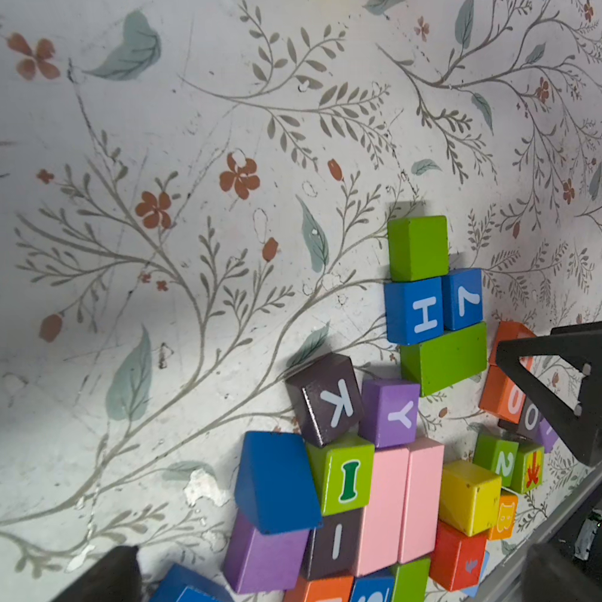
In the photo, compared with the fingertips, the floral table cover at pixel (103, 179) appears higher.
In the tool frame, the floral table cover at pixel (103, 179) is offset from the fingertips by 8.5 cm left, 7.2 cm up and 8.5 cm forward.
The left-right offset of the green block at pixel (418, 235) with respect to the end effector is 3.6 cm right.
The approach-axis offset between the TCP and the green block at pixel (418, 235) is 14.8 cm.
